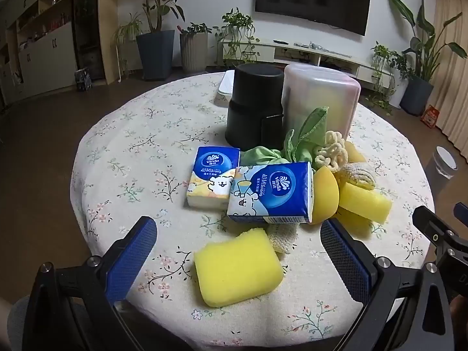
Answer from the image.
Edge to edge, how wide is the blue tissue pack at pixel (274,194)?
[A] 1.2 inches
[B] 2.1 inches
[B] 2.1 inches
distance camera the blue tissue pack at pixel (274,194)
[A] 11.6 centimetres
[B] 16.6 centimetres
[B] 16.6 centimetres
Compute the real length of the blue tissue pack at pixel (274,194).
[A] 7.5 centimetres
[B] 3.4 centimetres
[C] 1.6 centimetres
[A] 7.5 centimetres
